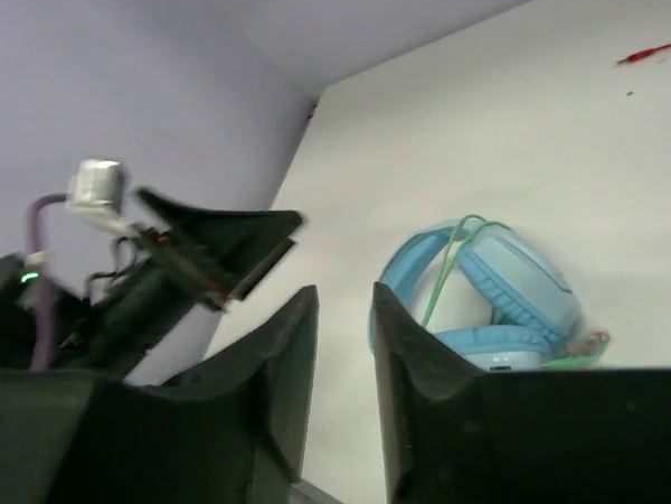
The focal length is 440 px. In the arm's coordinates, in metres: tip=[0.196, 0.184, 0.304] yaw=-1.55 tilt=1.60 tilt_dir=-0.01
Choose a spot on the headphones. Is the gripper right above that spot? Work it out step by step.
Headphones: at (535, 305)
Where the gripper would land: (625, 468)
Offset right in the image ≈ -0.003 m
Offset up in the image ≈ 0.098 m
Image right, in the arm's axes = (cos(yaw), sin(yaw)) = (cos(-1.55), sin(-1.55)) = (0.021, -1.000)
Image up, in the arm's axes = (-sin(yaw), cos(yaw)) = (1.000, 0.021)
Move = offset right × image right + offset up × image up = -0.003 × (0.021, -1.000) + 0.098 × (1.000, 0.021) = (0.098, 0.005) m
Goal = tip + move = (0.196, 0.184) + (0.098, 0.005) = (0.294, 0.189) m
Length of the move = √(0.098² + 0.005²) = 0.098 m
Lined up (within 0.02 m)? 0.098 ≥ 0.02, so no
